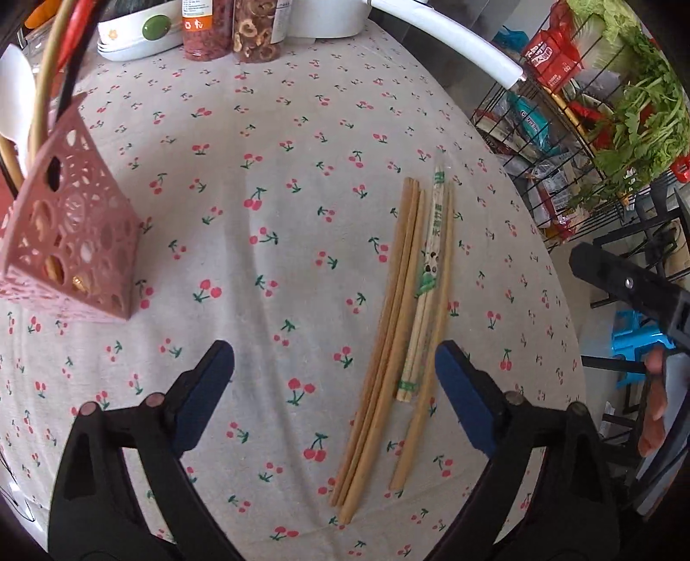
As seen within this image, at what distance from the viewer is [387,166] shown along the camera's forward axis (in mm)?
199

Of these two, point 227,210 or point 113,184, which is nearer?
point 113,184

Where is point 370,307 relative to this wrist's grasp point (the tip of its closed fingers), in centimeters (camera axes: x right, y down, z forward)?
(2.3, -1.3, 2.6)

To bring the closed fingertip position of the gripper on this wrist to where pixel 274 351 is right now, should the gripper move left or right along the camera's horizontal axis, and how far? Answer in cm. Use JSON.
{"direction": "left", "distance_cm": 3.1}

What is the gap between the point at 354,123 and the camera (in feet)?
0.681

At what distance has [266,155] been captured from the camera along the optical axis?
0.175 m

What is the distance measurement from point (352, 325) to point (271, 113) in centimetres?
17.8

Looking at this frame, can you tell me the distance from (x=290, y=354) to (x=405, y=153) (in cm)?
18.6

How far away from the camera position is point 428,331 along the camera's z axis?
158 millimetres

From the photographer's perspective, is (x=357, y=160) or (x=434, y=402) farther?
(x=357, y=160)

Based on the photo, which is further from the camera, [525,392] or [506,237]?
[506,237]

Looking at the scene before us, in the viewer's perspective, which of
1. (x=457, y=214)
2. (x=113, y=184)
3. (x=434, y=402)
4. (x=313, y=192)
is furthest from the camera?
(x=457, y=214)

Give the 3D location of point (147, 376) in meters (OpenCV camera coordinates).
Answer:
(-0.102, 0.057, 0.111)

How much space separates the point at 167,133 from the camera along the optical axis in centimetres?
16.0

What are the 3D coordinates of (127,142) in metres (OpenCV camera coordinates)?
(-0.168, -0.105, 0.148)

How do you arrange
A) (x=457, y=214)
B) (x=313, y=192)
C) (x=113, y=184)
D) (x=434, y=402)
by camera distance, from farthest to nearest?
(x=457, y=214)
(x=313, y=192)
(x=434, y=402)
(x=113, y=184)

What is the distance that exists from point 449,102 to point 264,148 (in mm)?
258

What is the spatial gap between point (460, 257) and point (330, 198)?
0.107 meters

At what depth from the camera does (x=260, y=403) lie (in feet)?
0.405

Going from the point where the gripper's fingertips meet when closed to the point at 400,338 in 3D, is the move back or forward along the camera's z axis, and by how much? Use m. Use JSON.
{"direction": "forward", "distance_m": 0.020}

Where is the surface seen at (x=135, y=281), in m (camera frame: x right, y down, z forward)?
(-0.117, 0.006, 0.125)

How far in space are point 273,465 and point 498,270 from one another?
215mm

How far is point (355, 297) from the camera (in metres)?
0.156

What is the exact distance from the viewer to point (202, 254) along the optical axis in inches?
5.56

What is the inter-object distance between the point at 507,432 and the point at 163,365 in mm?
154

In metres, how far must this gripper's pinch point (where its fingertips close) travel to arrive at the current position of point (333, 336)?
0.015

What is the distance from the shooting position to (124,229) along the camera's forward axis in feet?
0.381
